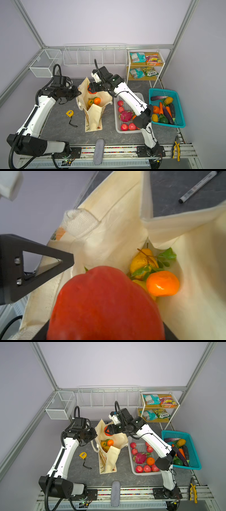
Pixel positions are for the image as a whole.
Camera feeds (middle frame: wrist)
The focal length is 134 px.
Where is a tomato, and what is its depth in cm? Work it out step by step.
Location: (104, 319)
Edge pixels: (50, 319), (161, 319)
Size in the image = 161 - 50 = 111 px
True size ≈ 5.8 cm
Distance = focal length · true size / size in the image = 134 · 5.8 / 111 = 7.0 cm
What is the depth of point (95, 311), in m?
0.07
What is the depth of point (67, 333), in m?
0.06
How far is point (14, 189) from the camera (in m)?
0.15
